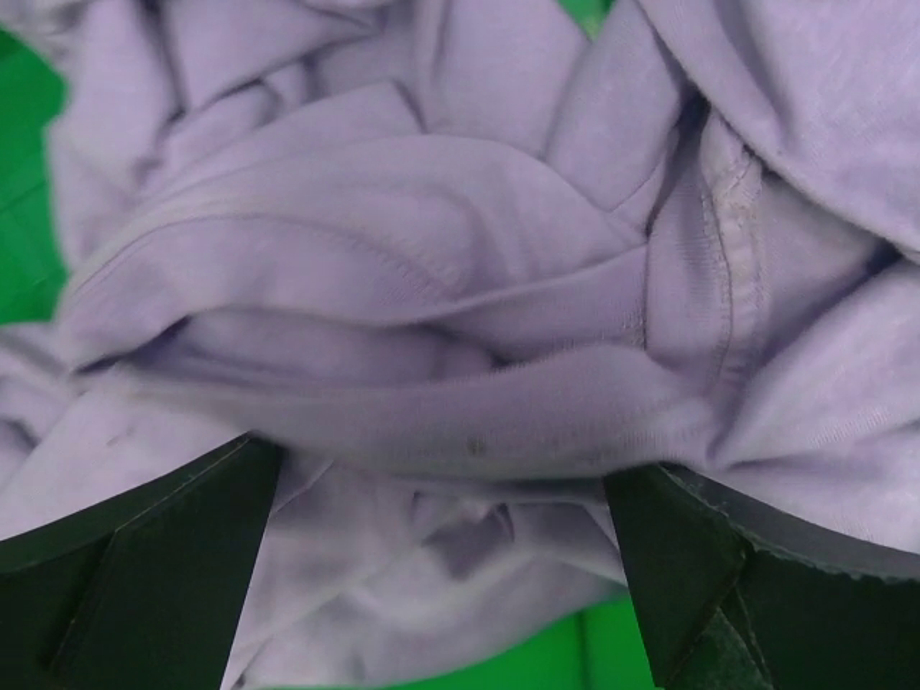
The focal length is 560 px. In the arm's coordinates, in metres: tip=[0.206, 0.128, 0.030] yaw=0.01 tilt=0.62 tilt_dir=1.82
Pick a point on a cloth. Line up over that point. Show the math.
Cloth: pixel (490, 259)
Going straight down, the gripper lands at: (438, 442)
Gap right in the picture ≈ 0.015 m
Gap up in the picture ≈ 0.050 m
Picture right, in the arm's axes = (cos(yaw), sin(yaw)) = (cos(0.01), sin(0.01)) = (1.000, 0.010)
Picture up, in the arm's axes = (-sin(yaw), cos(yaw)) = (-0.010, 1.000)
Move = gap right · picture right + gap up · picture up = 0.015 · (1.000, 0.010) + 0.050 · (-0.010, 1.000) = (0.014, 0.050) m
Target = tip + move = (0.206, 0.128) + (0.014, 0.050) = (0.220, 0.178) m
Distance to move = √(0.014² + 0.050²) = 0.052 m
Lined up before moving (within 0.02 m)? 0.052 ≥ 0.02, so no
